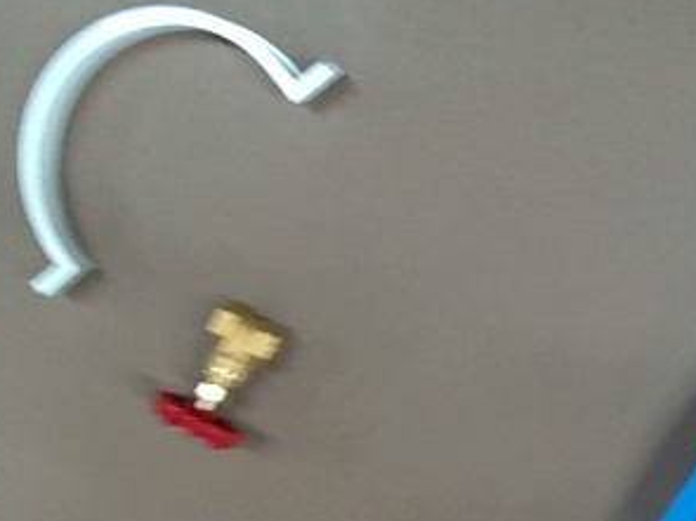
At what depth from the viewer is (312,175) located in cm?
49.5

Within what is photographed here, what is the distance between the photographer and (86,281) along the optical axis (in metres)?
0.520

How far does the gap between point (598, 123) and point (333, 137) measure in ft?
0.448

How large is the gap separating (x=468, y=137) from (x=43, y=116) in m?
0.221

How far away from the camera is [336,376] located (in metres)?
0.506

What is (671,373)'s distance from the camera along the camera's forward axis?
48.1 centimetres

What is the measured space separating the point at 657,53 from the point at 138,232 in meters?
0.288

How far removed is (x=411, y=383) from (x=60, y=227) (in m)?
0.209

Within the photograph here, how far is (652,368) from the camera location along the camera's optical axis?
0.482 metres

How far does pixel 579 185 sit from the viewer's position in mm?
477

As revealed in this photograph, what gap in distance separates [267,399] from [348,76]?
0.181 metres

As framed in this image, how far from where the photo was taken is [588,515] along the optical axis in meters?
0.495

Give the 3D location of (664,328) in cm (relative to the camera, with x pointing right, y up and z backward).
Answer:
(16.8, -3.7, -47.9)

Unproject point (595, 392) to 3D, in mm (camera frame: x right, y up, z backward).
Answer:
(135, -72, -487)

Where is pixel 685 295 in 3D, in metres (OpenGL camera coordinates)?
(0.178, -0.019, -0.475)

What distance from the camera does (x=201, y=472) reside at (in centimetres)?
52.4

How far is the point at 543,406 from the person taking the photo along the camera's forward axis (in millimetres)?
492

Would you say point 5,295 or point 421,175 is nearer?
point 421,175

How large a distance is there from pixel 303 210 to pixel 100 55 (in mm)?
132

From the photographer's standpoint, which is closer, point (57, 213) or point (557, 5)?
point (557, 5)

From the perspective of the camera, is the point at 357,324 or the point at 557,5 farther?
the point at 357,324
